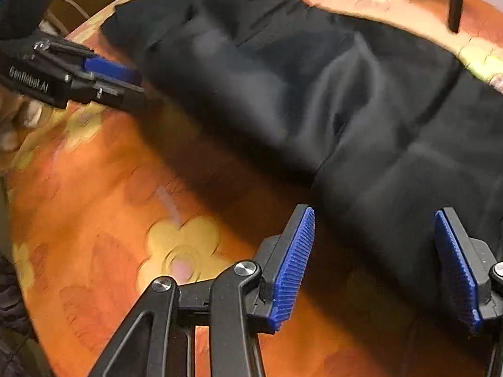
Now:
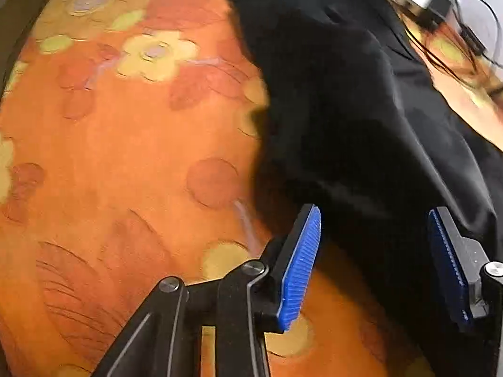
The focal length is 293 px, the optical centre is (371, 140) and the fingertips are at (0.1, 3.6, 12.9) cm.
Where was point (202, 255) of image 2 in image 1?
[146, 240]
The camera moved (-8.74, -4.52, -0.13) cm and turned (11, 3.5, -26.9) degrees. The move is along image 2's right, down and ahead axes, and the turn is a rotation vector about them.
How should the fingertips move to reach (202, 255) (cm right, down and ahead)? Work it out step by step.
Same point in image 1: (146, 240)
Lens distortion: too large to triangulate
Depth by eye ≈ 12.4 cm
Right of the camera ≈ -8.7 cm
Down from the camera ≈ 5.9 cm
From the fingertips = (right, down, depth) - fingertips = (-8.7, 5.9, 12.4) - (0.1, 3.6, 12.9) = (-8.8, 2.3, -0.5) cm
Between the fingers? no
